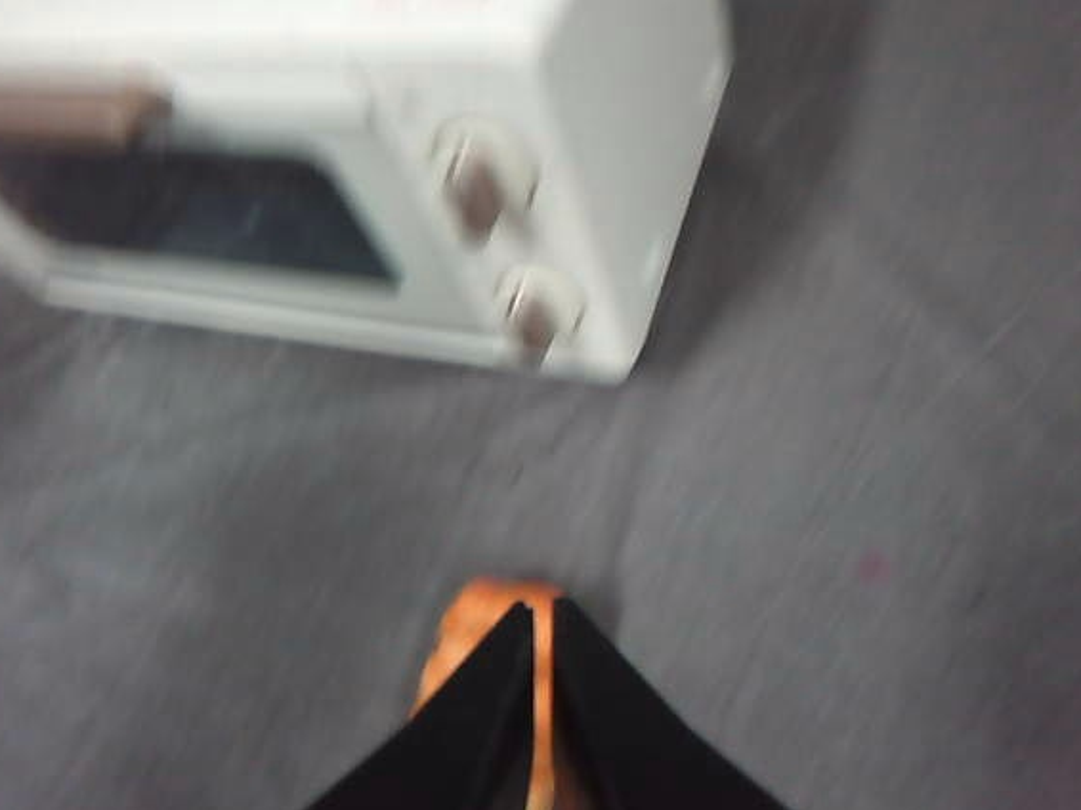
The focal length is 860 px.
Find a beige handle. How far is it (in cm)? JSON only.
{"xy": [75, 117], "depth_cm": 29.2}
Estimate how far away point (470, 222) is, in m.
0.284
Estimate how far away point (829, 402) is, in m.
0.388
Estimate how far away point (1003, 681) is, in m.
0.314
